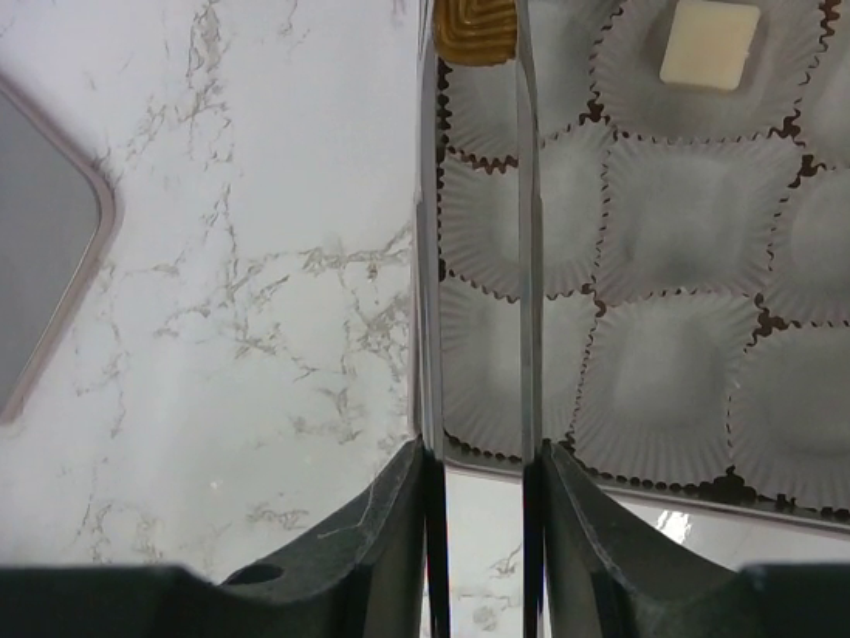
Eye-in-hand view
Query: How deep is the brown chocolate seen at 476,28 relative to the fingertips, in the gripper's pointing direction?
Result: about 60 millimeters
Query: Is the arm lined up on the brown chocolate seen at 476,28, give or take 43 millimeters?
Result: no
